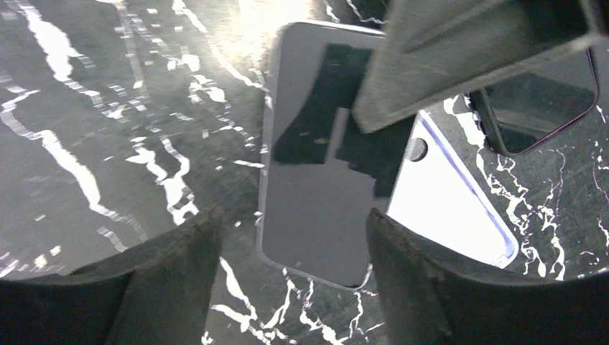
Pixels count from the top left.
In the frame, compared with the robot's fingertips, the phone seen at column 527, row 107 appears higher.
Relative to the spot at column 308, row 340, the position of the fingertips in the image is higher.
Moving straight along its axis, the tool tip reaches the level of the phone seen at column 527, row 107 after 77 millimetres.
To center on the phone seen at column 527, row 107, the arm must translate right.
